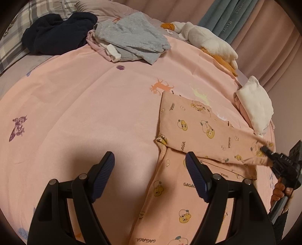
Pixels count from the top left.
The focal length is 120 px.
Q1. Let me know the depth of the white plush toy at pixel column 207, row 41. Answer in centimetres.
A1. 50.8 cm.

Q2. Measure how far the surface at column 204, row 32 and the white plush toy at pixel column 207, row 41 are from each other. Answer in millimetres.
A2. 121 mm.

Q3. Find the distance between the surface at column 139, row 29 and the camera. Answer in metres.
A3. 0.340 m.

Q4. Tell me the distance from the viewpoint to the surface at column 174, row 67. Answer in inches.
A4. 16.3 in.

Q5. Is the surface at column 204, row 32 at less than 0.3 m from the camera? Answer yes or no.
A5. No.

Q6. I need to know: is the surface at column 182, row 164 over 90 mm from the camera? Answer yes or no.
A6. Yes.

